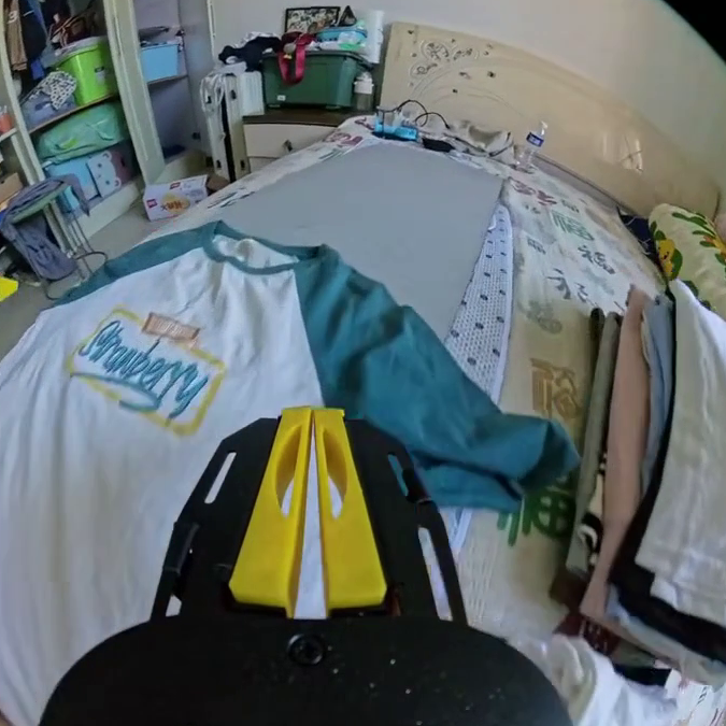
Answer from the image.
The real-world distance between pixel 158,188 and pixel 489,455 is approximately 221.4cm.
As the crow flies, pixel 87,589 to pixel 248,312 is 34.6cm.
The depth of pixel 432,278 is 46.9cm.
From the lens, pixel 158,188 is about 151.9cm away.
